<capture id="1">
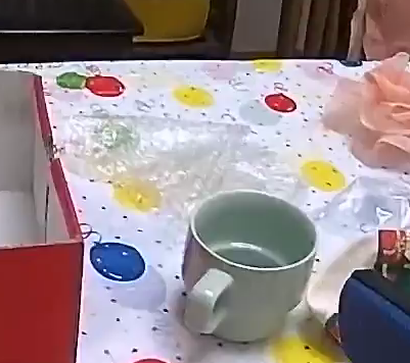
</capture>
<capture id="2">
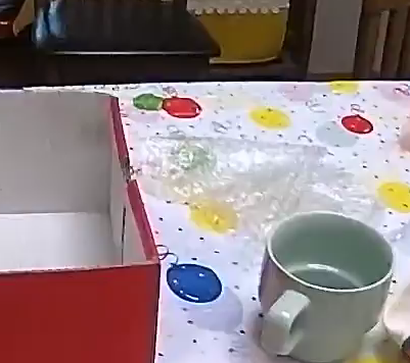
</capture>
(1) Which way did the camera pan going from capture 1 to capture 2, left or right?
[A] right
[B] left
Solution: B
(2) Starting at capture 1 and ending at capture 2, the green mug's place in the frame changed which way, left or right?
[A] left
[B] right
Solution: B
